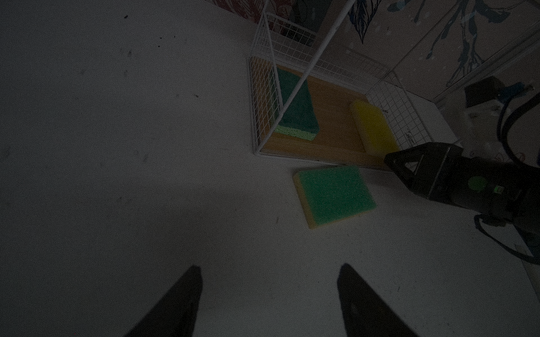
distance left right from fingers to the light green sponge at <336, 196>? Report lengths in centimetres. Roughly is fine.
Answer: 10 right
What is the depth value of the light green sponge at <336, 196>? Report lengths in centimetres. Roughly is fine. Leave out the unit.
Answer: 26
